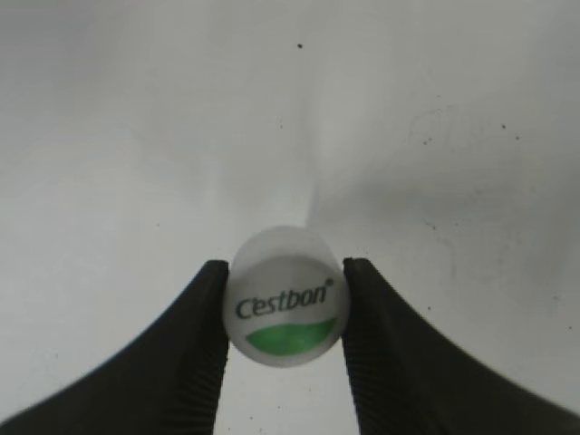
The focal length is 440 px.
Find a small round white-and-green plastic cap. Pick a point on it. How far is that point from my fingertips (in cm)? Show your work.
Where the fingertips would meet: at (287, 294), depth ~ 12.1 cm
Small round white-and-green plastic cap: at (286, 308), depth ~ 9.9 cm
Ahead = object depth - fingertip depth = 9.9 - 12.1 = -2.2 cm
Right of the fingertips ~ 0.0 cm
Down from the fingertips ~ -0.2 cm
Straight-line distance = sqrt(ahead**2 + right**2 + down**2) = sqrt((-2.2)**2 + 0.0**2 + (-0.2)**2) = 2.2 cm
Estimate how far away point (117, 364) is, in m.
0.073
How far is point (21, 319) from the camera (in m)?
0.151
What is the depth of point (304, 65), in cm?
13.6
